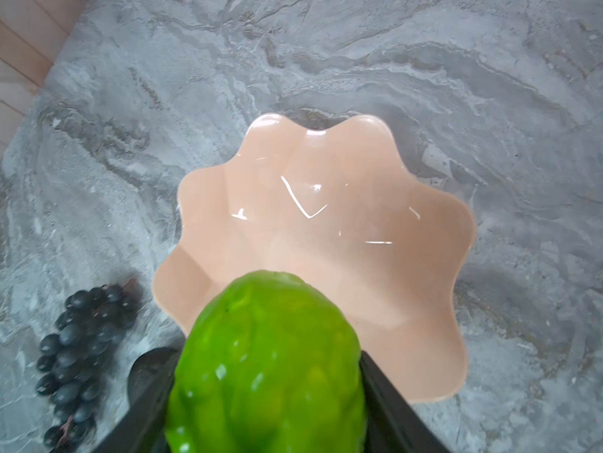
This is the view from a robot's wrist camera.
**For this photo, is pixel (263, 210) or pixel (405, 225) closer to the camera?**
pixel (405, 225)

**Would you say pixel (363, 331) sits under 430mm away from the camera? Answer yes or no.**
yes

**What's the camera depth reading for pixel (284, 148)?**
252mm

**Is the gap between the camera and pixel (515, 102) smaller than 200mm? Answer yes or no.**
no

